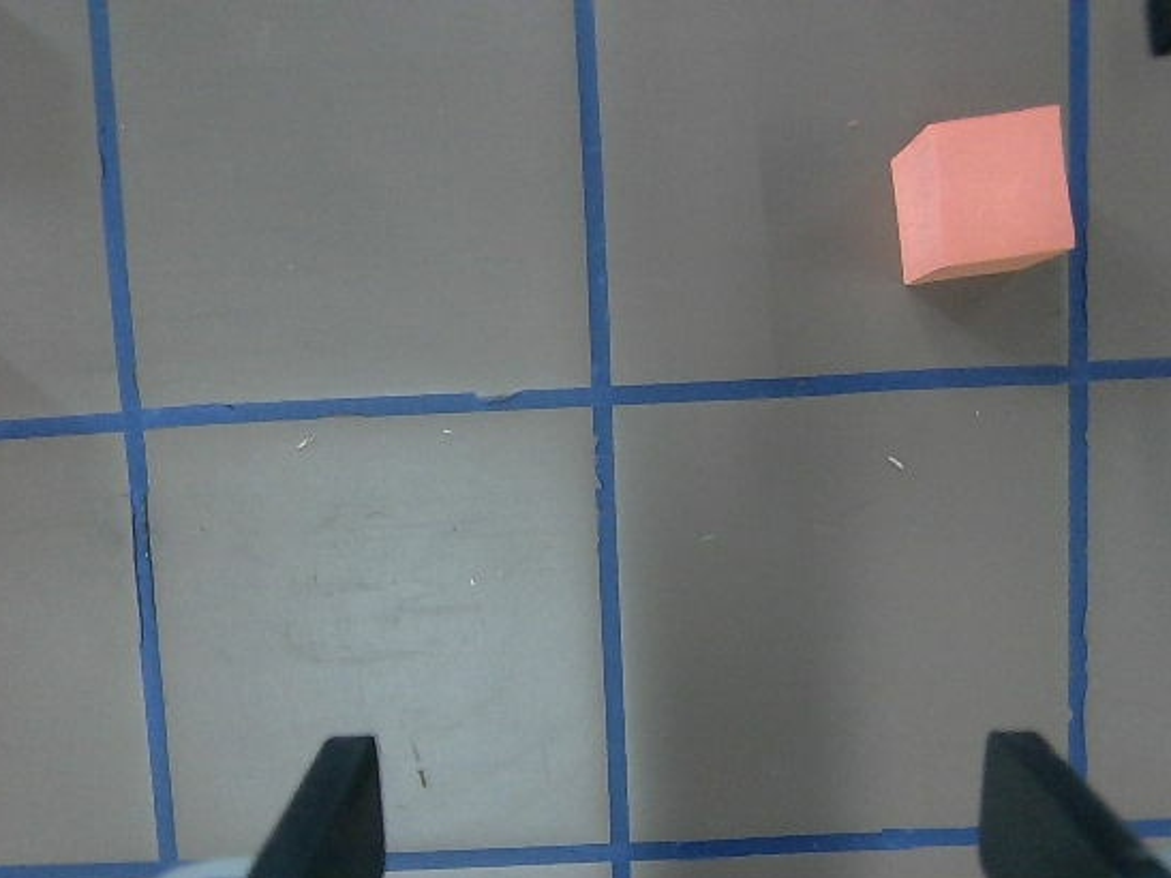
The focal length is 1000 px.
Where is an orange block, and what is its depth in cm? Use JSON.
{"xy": [983, 204], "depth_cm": 43.6}
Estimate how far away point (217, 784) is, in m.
0.526
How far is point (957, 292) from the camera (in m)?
0.500
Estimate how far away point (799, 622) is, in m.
0.515
